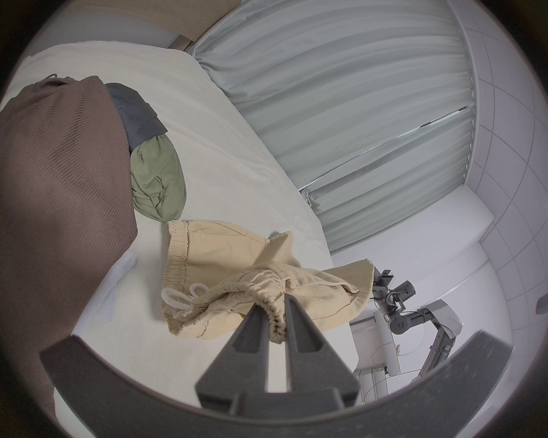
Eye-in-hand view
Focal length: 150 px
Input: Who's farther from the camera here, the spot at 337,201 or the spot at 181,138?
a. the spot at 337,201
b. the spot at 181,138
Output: a
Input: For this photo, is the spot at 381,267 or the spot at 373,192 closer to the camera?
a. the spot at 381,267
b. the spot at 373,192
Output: b
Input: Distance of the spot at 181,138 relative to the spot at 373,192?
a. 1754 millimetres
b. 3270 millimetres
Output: a
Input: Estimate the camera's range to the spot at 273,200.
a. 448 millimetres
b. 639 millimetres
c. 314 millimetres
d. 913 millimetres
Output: b
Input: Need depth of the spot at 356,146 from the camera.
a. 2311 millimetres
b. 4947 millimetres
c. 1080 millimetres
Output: c
